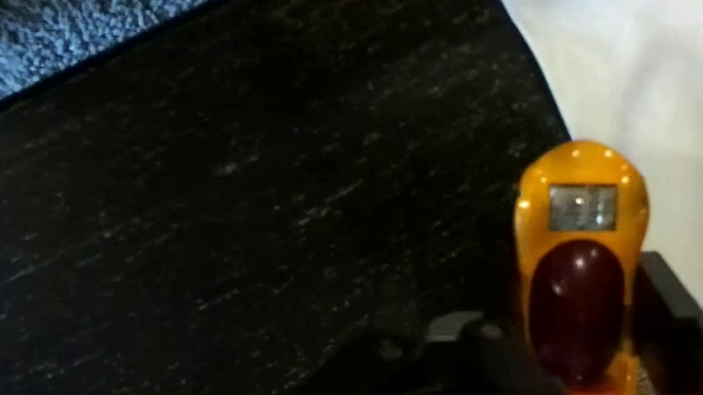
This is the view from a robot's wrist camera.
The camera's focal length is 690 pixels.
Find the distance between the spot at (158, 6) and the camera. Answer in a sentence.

It's roughly 610 mm from the lens.

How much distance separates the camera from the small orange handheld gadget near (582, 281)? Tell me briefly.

Estimated at 147 mm.

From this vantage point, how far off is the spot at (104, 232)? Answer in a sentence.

It's 198 mm away.

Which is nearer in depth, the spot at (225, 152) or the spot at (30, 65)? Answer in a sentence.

That's the spot at (225, 152).

